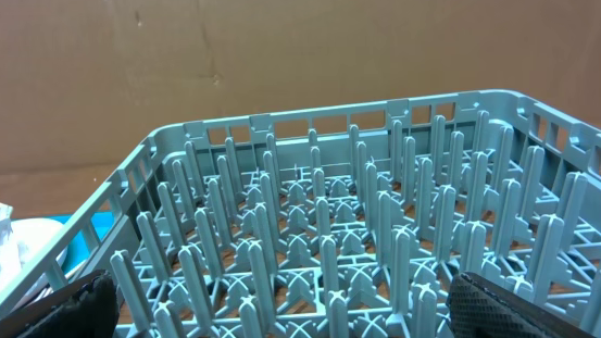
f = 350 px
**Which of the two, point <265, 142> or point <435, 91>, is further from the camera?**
Point <435, 91>, by depth.

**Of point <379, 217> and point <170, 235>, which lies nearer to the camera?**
Point <379, 217> is closer.

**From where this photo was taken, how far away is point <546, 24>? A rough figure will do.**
Approximately 0.56 meters.

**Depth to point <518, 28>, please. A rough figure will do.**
Point <518, 28> sits about 0.56 meters away.

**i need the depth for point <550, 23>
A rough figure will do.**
0.56 meters or so.

